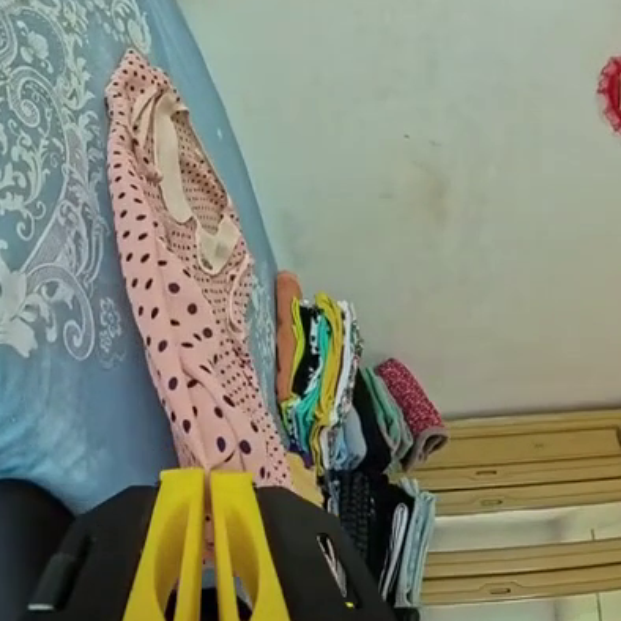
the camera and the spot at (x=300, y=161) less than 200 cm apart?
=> Yes.
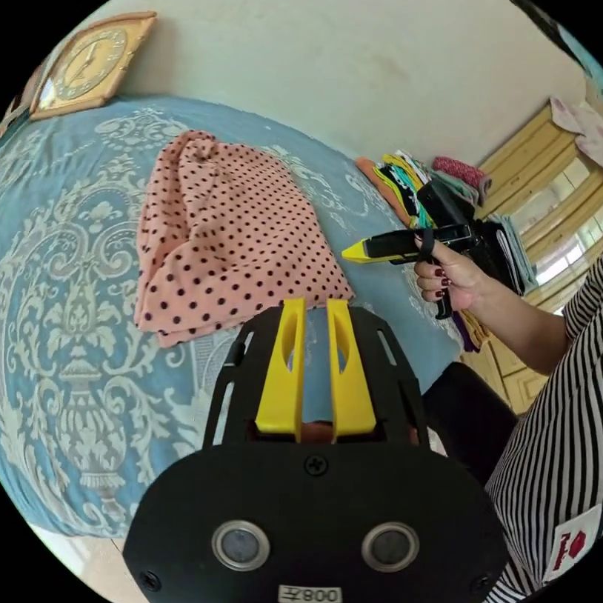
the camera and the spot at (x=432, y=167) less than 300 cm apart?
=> Yes.
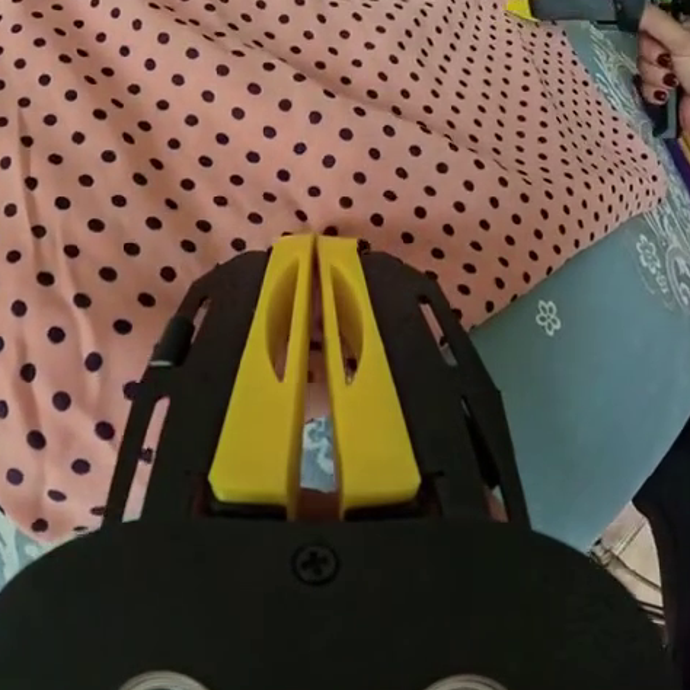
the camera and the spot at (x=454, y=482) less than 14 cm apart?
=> Yes.
